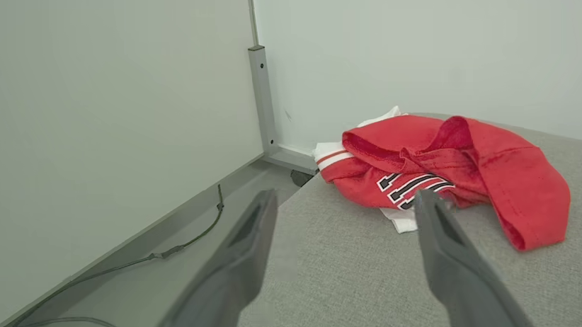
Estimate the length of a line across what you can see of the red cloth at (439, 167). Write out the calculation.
Actual size ≈ 21.8 cm
Opposite edges: (342, 140), (569, 205)
Size in the image = √((569 - 342)² + (205 - 140)²) = 236 px
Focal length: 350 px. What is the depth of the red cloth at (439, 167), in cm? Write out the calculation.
Distance = focal length · actual size / size in the image = 350 · 21.8 / 236 = 32.3 cm
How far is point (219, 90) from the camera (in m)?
0.832
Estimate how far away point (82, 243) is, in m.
0.633
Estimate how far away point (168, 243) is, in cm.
81.2
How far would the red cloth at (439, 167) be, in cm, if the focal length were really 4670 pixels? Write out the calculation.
Distance = focal length · actual size / size in the image = 4670 · 21.8 / 236 = 431.4 cm
